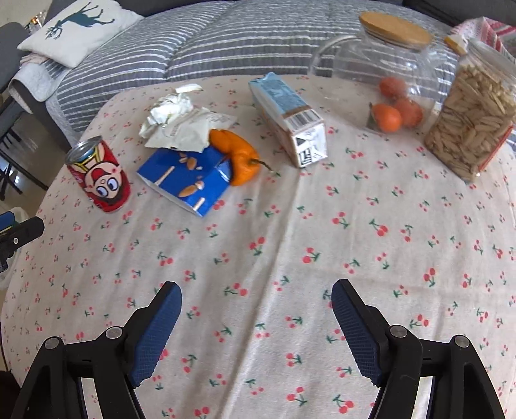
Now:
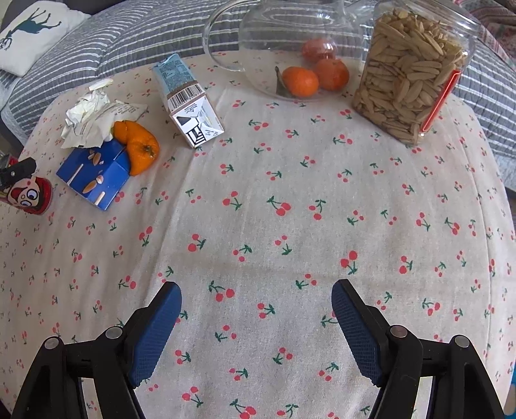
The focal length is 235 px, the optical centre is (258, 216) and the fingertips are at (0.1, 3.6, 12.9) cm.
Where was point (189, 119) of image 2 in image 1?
[304, 141]
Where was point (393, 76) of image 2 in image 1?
[462, 123]
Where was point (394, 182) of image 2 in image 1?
[458, 214]
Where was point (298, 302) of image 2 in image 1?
[394, 309]
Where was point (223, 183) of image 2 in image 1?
[330, 204]
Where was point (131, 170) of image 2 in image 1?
[232, 180]
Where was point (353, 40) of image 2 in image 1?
[428, 83]
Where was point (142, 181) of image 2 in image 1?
[244, 192]
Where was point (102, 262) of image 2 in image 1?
[200, 267]
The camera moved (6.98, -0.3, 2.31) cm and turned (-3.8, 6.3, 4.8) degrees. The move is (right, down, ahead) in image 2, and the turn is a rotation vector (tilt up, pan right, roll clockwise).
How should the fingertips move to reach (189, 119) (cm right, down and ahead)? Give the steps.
Same point in image 1: (304, 141)
Lens distortion: too large to triangulate
Estimated depth ~ 17.4 cm
Right of the camera ~ -5.7 cm
Down from the camera ~ -7.9 cm
From the fingertips = (right, down, depth) - fingertips = (-5.7, -7.9, 17.4) - (0.1, 3.6, 12.9) = (-5.8, -11.5, 4.5) cm
Between the fingers? no
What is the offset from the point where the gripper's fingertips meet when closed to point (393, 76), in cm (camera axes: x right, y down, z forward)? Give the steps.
Same point in image 1: (462, 123)
Lens distortion: too large to triangulate
Estimated depth ~ 15.6 cm
Right of the camera ~ 12.0 cm
Down from the camera ~ -12.5 cm
From the fingertips = (right, down, depth) - fingertips = (12.0, -12.5, 15.6) - (0.1, 3.6, 12.9) = (11.9, -16.1, 2.7) cm
Between the fingers? no
